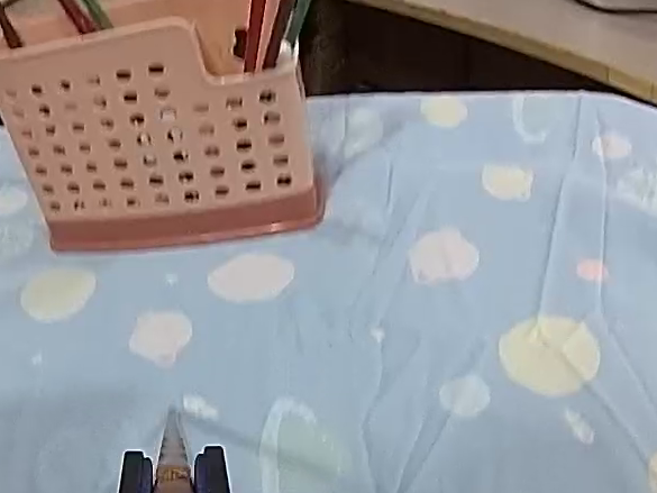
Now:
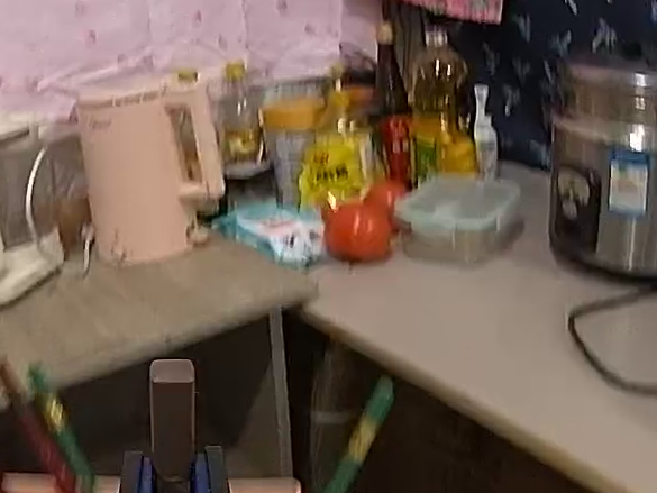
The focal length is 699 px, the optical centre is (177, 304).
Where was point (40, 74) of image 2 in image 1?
out of view
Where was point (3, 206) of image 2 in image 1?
out of view
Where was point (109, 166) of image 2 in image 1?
out of view
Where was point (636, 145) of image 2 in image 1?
out of view
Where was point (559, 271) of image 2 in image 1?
out of view
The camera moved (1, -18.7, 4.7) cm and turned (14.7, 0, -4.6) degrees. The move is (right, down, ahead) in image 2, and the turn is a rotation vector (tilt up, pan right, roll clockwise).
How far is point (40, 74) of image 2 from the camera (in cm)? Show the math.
In image 1: out of view, so can't triangulate
Estimated depth ~ 97.2 cm
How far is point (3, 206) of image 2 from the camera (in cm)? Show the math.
In image 1: out of view, so can't triangulate
Estimated depth ~ 88.3 cm
